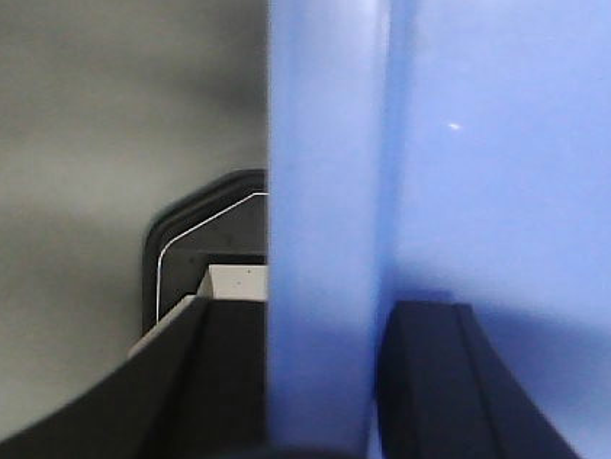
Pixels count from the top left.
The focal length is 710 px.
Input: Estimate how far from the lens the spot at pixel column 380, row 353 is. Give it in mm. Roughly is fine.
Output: About 112 millimetres.
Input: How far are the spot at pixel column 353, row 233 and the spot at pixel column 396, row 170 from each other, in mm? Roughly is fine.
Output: roughly 27 millimetres
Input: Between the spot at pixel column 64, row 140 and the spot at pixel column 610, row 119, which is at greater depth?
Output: That would be the spot at pixel column 64, row 140.
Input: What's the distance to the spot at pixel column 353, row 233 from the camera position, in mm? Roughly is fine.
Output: It's 100 millimetres away.
